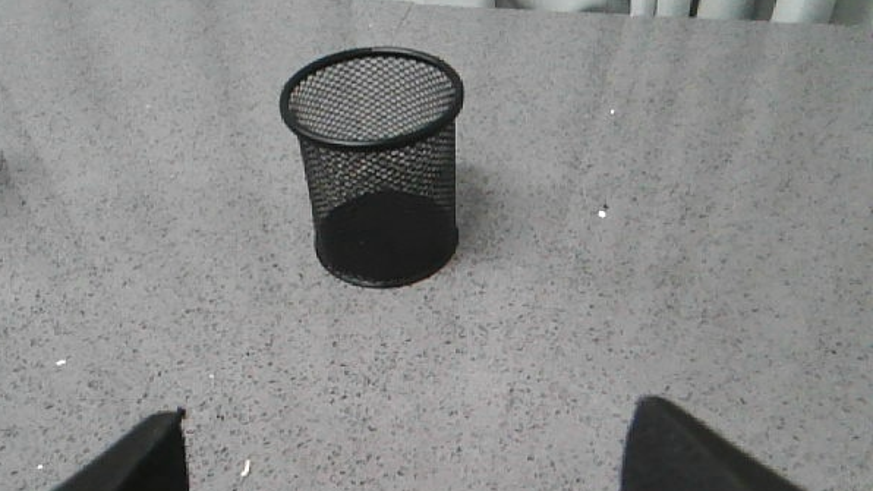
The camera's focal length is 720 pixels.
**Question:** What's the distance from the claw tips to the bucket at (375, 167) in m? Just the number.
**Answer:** 0.22

